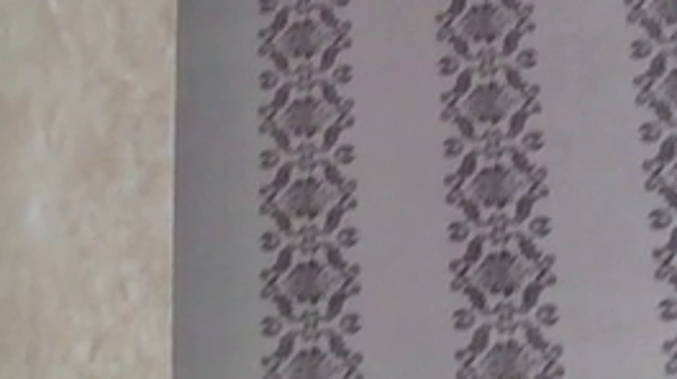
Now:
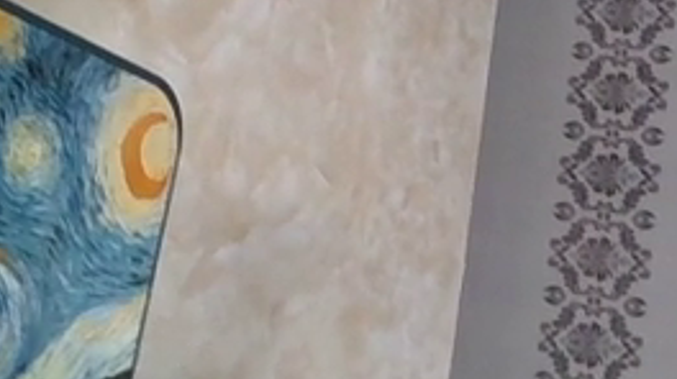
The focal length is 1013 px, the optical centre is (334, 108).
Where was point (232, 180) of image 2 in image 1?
out of view
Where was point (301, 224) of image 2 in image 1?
out of view
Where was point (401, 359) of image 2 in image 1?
out of view
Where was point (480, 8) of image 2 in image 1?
[157, 130]
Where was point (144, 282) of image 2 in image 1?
out of view
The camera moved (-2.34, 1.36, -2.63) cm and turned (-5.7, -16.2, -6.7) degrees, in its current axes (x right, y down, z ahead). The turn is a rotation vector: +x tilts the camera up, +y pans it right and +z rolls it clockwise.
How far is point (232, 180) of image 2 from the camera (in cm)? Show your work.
In image 1: out of view, so can't triangulate
Depth by eye ≈ 39.9 cm
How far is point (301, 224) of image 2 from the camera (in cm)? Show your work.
In image 1: out of view, so can't triangulate
Depth by eye ≈ 45.4 cm
